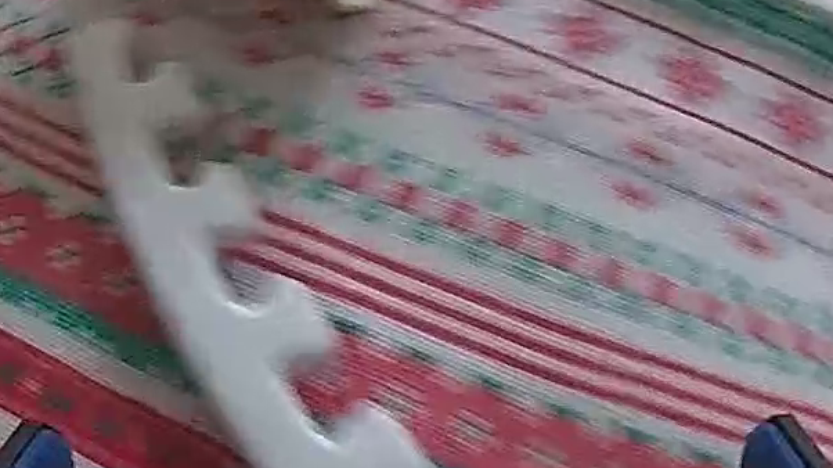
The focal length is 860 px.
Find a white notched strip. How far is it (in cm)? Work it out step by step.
Location: (259, 317)
Opposite edges: (204, 400), (325, 319)
Apparent span = √((325 - 204)² + (400 - 319)²) = 146 px
Actual span ≈ 2.5 cm
Depth = focal length · actual span / apparent span = 860 · 2.5 / 146 = 14.7 cm
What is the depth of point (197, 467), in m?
0.143
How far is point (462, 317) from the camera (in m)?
0.162
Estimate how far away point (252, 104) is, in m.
0.182
